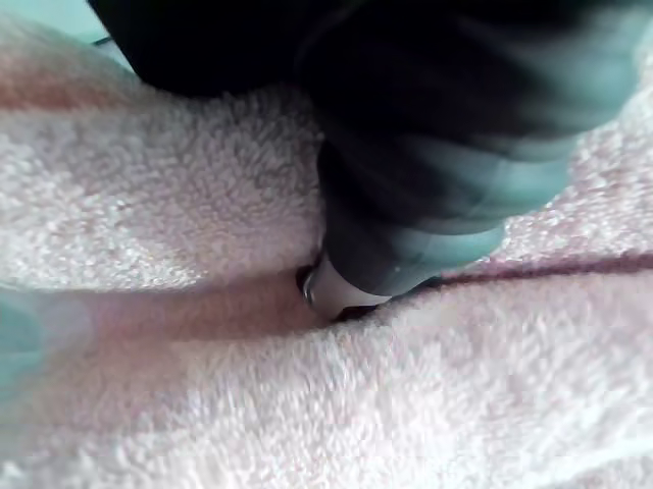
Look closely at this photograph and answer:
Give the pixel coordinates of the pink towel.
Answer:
(185, 204)

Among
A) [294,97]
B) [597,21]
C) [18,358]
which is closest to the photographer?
[597,21]

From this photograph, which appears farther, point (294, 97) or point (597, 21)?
point (294, 97)

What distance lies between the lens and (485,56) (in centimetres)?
5.3

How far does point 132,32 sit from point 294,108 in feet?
0.191

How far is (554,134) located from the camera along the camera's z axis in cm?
6.1

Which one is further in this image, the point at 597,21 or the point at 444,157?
the point at 444,157

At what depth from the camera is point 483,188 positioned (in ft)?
0.240

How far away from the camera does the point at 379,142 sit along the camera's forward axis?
0.246 feet

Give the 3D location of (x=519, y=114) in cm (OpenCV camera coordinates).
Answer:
(3.5, -2.6, 5.8)

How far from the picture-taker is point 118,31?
10.1cm

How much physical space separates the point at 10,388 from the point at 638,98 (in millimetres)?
255

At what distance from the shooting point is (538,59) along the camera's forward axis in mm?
51

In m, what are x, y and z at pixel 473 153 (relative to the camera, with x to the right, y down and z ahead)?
(0.031, -0.022, 0.068)

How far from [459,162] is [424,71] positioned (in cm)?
2.1

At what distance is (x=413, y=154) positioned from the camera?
0.238ft

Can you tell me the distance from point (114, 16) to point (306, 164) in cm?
7.6

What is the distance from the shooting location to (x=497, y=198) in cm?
7.4
